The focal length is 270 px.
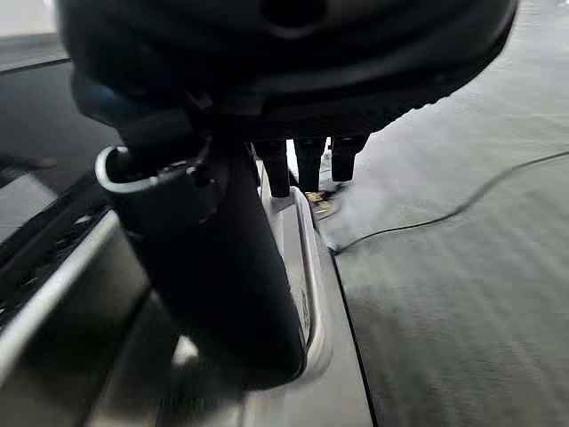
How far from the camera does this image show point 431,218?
29.92 inches

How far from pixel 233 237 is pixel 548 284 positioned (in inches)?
26.79

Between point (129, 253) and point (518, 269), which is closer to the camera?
point (129, 253)

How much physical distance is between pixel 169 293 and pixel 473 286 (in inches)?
26.47

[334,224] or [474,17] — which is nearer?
[474,17]

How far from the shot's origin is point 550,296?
485mm

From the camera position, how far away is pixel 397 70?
0.187 ft

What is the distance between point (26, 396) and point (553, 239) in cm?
79.6

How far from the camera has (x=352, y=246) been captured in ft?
2.853

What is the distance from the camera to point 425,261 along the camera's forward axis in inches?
26.55

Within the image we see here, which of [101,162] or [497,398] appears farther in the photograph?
[497,398]

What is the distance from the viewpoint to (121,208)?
63 millimetres

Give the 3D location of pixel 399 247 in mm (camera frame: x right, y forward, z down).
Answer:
(325, 751, 71)

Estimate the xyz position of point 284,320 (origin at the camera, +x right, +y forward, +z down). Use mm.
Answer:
(0, 94, 34)

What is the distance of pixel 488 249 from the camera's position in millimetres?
611

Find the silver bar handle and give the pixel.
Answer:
[307, 266]

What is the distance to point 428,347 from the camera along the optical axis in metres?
0.537

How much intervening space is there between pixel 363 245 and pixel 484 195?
1.134ft
